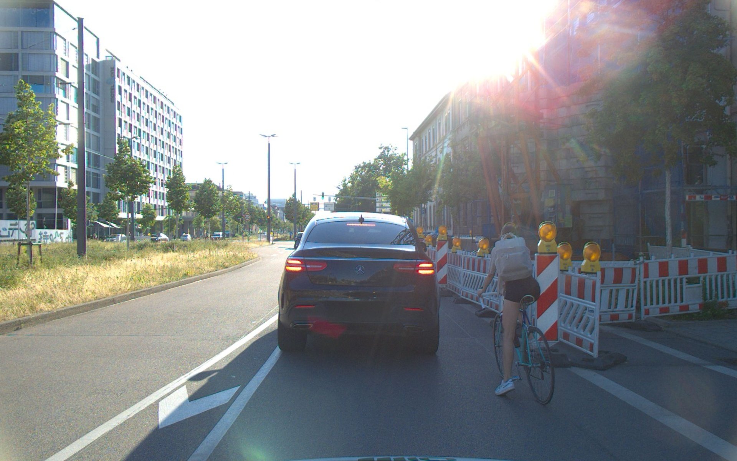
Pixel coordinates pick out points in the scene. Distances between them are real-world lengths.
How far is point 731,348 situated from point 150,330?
8.31 m

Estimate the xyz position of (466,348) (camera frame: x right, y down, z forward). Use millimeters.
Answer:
(1229, 1556, 8299)

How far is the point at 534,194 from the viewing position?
1513 centimetres

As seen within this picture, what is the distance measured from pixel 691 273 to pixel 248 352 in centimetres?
753

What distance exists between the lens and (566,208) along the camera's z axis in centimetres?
1530

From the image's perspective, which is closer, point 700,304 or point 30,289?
point 700,304

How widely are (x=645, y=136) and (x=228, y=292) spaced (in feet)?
32.1

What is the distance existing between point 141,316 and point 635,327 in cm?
835

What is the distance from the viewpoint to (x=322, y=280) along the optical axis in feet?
23.0

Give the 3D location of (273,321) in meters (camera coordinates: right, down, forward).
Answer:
(-1.68, 1.50, 10.31)

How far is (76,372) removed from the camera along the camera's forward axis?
656cm

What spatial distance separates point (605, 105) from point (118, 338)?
10323 millimetres

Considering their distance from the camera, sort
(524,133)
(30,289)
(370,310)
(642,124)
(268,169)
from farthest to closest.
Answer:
(268,169), (524,133), (30,289), (642,124), (370,310)

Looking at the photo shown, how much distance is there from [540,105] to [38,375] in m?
14.3

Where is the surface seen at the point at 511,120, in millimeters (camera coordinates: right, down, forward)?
(3539, -2622, 16012)

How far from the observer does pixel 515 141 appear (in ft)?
52.8

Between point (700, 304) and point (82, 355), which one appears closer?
point (82, 355)

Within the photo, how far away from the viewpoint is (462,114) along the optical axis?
48.0m

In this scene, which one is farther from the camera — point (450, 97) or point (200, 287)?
point (450, 97)

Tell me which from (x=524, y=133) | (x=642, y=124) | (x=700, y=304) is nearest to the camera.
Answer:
(x=700, y=304)

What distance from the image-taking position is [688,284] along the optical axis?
12074mm

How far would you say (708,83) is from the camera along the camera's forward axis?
11.2 meters

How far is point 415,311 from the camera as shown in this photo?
7028mm
